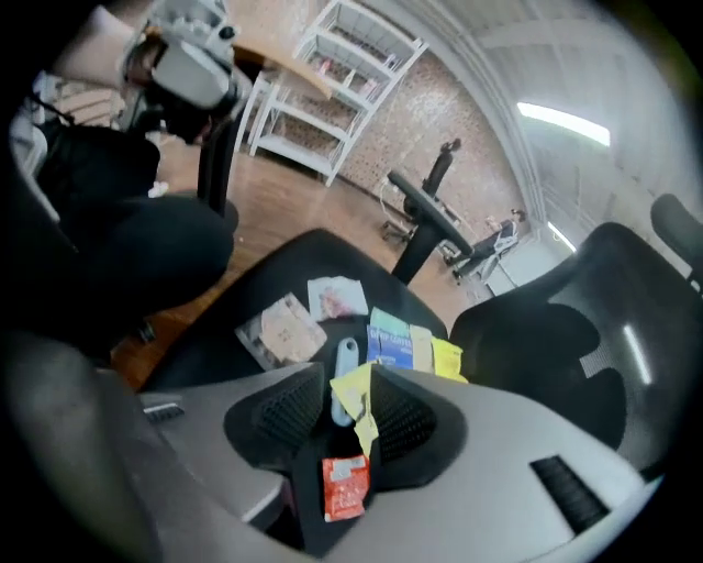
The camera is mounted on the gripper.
How far is the point at 364,356 from me, looking through this camera?
That's 0.2 meters.

How far is the point at 325,142 from me, looking through this camera?
That's 1.8 meters.

How far is the point at 455,179 from me, looking through this camera?
That's 2.3 meters.

